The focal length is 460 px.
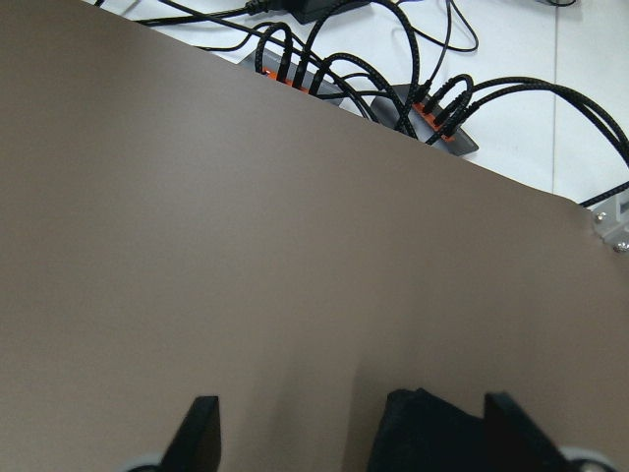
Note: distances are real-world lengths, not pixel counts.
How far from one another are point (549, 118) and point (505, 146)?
2.69 inches

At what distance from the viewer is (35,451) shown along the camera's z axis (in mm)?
169

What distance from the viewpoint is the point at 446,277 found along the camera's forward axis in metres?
0.247

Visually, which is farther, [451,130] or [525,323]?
[451,130]

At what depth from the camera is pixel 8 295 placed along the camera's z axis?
0.624ft

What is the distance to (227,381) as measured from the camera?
0.197 m

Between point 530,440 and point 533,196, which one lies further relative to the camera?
point 533,196

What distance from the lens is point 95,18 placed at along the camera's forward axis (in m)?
0.264

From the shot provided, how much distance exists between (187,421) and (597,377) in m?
0.223

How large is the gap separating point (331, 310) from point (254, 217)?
61 millimetres

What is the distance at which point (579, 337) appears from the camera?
0.823ft

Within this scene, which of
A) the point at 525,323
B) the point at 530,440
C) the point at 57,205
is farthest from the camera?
the point at 525,323

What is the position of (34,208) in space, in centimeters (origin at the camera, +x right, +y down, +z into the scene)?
(-12.8, -1.4, 20.9)

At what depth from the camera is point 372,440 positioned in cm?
20.1

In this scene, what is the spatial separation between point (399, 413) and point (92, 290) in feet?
0.476

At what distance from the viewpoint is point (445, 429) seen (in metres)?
0.206

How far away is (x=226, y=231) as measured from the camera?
0.746ft

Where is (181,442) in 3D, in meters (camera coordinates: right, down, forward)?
(-0.032, 0.049, 0.111)

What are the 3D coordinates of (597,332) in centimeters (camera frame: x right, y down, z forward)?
(15.8, 5.3, 25.5)

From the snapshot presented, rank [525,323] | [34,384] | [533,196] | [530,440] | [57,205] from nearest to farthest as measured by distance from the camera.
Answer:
[530,440] < [34,384] < [57,205] < [525,323] < [533,196]

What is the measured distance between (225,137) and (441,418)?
0.590ft

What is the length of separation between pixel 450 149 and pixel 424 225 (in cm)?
12.2
